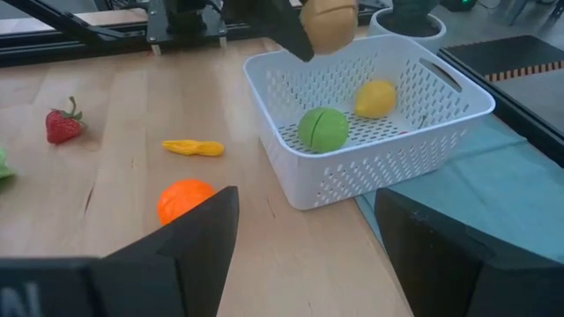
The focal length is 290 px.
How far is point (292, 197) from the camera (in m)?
0.253
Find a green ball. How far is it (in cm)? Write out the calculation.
Position in the image: (323, 123)
Edge pixels: (298, 130), (348, 130)
Size in pixels = 348 - 298 = 50 px
Actual size ≈ 5.2 cm
Depth = focal length * actual size / size in pixels = 290 * 5.2 / 50 = 30.2 cm
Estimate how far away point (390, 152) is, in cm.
22.8
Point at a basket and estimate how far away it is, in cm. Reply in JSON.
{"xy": [398, 146], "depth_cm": 22.4}
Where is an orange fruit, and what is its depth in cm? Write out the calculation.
Position in the image: (189, 192)
Edge pixels: (157, 213), (204, 182)
Size in pixels = sqrt((204 - 157)^2 + (213 - 182)^2) = 56 px
Actual size ≈ 4.5 cm
Depth = focal length * actual size / size in pixels = 290 * 4.5 / 56 = 23.3 cm
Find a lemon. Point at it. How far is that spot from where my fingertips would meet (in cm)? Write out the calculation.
Where the fingertips would meet: at (309, 204), depth ≈ 10.9 cm
Lemon: at (376, 92), depth ≈ 33.0 cm
Forward = object depth - fingertip depth = 33.0 - 10.9 = 22.1 cm
Right of the fingertips ≈ 9.9 cm
Down from the fingertips ≈ -9.1 cm
Straight-line distance = sqrt(forward^2 + right^2 + down^2) = sqrt(22.1^2 + 9.9^2 + (-9.1)^2) = 25.9 cm
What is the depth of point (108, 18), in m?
0.536
